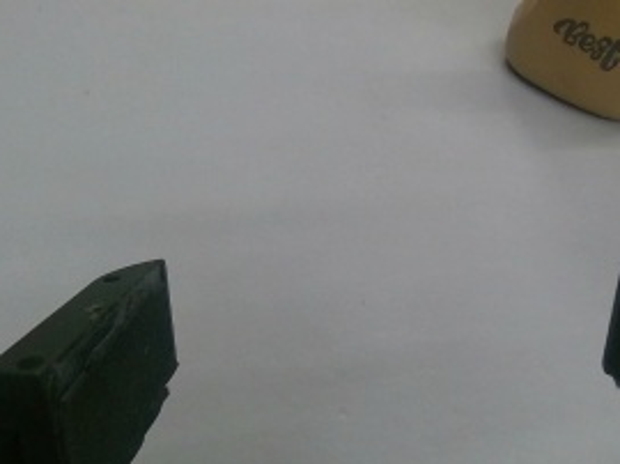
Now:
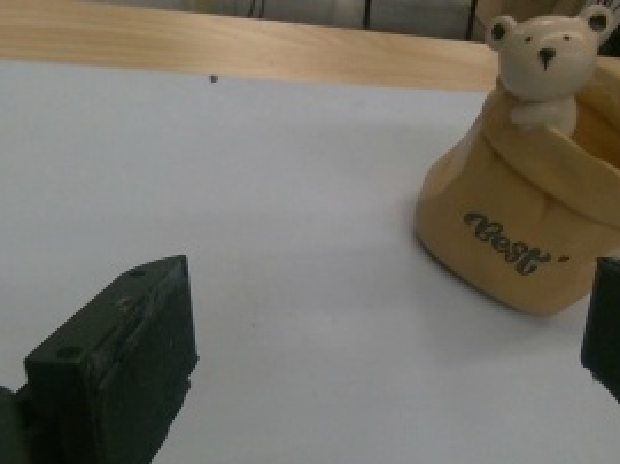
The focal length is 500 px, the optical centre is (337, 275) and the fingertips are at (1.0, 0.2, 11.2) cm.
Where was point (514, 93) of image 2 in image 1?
out of view
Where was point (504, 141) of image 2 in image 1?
out of view
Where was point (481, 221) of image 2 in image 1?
[568, 25]
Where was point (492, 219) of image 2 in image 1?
[579, 20]
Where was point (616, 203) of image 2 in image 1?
out of view
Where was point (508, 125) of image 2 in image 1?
out of view
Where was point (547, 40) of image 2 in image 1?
out of view
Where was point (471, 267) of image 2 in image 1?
[559, 76]
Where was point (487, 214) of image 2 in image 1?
[575, 17]
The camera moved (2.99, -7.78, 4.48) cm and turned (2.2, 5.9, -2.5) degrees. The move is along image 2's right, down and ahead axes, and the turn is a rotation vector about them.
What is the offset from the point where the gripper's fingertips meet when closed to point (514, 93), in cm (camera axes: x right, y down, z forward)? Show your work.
In image 1: out of view, so can't triangulate
Depth by eye ≈ 15.9 cm
Right of the camera = (x − centre x) × depth ÷ focal length = (514 − 337) × 15.9 ÷ 500 = 5.6 cm
Down from the camera = (y − centre y) × depth ÷ focal length = (93 − 275) × 15.9 ÷ 500 = -5.8 cm
Offset = (right, down, depth) − fingertips = (5.6, -5.8, 15.9) − (1.0, 0.2, 11.2) = (4.6, -6.0, 4.7) cm
Between the fingers? no
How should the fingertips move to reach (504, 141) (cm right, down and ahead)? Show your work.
In image 1: out of view, so can't triangulate
Depth by eye ≈ 17.0 cm
Right of the camera = (x − centre x) × depth ÷ focal length = (504 − 337) × 17.0 ÷ 500 = 5.7 cm
Down from the camera = (y − centre y) × depth ÷ focal length = (141 − 275) × 17.0 ÷ 500 = -4.6 cm
Offset = (right, down, depth) − fingertips = (5.7, -4.6, 17.0) − (1.0, 0.2, 11.2) = (4.7, -4.8, 5.8) cm
Between the fingers? no
